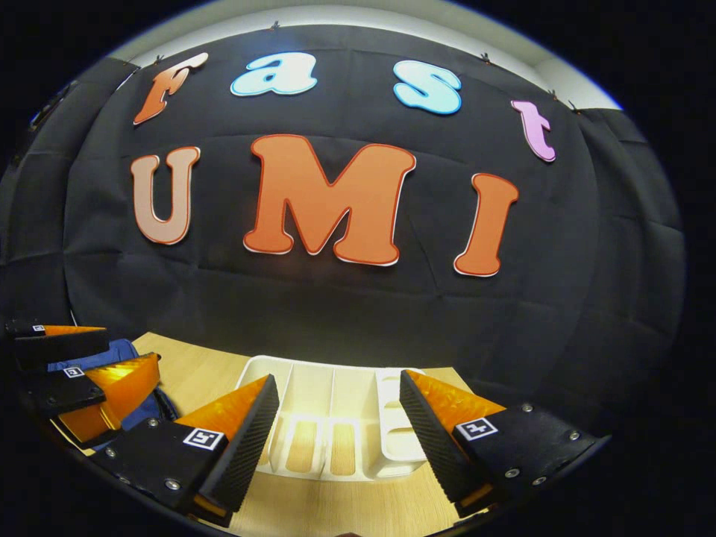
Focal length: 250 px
The spot at pixel (389,117) is at a depth of 47.3 cm.
Relative to the camera, the spot at pixel (286,156) sits at a depth of 46.2 cm.
From where the picture was taken, the spot at pixel (231,247) is about 52.2 cm away.
The estimated distance from the spot at pixel (166,118) to the spot at pixel (231,247) is 52.2 cm.
Looking at the spot at pixel (315,368) and the spot at pixel (271,253), the one further back is the spot at pixel (271,253).
The estimated depth of the spot at pixel (166,118) from the camera is 39.0 cm.
By my estimate, the spot at pixel (241,144) is 45.2 cm from the camera.
